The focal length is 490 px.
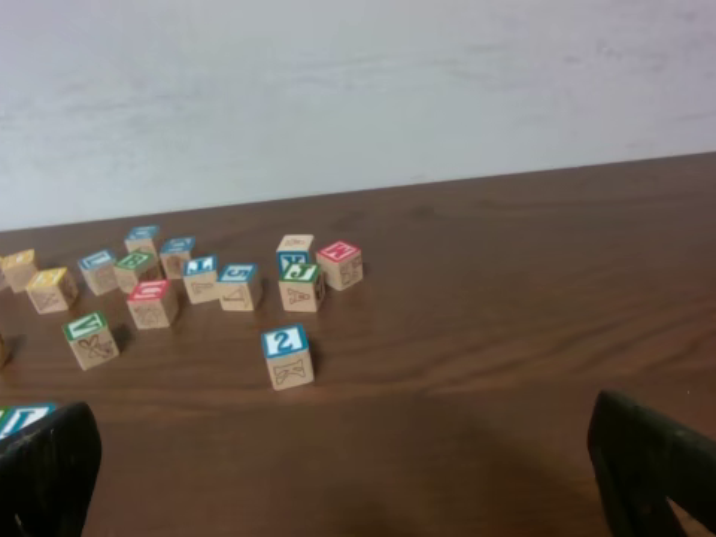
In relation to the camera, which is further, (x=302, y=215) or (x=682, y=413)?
(x=302, y=215)

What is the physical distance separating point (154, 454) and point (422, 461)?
165 mm

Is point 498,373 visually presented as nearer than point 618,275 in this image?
Yes

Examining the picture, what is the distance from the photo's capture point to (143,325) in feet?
1.325

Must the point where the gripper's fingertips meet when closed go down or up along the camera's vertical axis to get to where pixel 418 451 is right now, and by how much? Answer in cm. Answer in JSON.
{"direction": "down", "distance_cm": 7.2}

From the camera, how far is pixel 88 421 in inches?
3.46

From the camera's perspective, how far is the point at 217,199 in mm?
616

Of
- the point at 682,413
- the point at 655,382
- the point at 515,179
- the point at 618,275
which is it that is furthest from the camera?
the point at 515,179

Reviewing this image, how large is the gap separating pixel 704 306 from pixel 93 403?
458 millimetres

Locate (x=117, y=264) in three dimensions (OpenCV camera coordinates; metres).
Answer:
(-0.227, -0.004, 0.444)

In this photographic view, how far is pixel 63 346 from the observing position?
0.396 m

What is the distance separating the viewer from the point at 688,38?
568 mm

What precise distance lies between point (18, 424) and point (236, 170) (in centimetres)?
38.6

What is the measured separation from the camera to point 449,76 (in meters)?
0.567

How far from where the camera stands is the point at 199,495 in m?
0.270

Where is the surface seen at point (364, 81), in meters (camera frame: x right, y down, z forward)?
(0.007, -0.217, 0.561)

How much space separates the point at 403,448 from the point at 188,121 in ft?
1.494

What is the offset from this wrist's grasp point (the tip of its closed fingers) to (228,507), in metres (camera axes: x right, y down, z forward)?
(-0.066, 0.097, 0.168)

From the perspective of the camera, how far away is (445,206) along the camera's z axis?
561mm

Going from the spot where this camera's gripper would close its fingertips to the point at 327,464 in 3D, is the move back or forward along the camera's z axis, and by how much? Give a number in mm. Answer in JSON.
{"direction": "forward", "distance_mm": 187}

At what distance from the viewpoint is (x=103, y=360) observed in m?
0.372

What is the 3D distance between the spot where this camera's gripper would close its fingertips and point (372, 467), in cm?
20.0

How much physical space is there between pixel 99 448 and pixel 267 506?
196mm

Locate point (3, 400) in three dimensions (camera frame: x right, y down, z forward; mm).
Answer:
(-265, 99, 346)

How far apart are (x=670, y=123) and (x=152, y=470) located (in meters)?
0.678

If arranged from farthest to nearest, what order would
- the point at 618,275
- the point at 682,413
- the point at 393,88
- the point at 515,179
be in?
the point at 515,179
the point at 393,88
the point at 618,275
the point at 682,413
